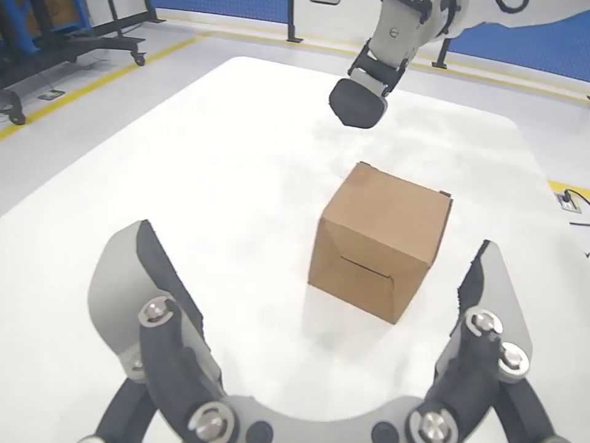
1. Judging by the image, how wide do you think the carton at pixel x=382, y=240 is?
79 mm
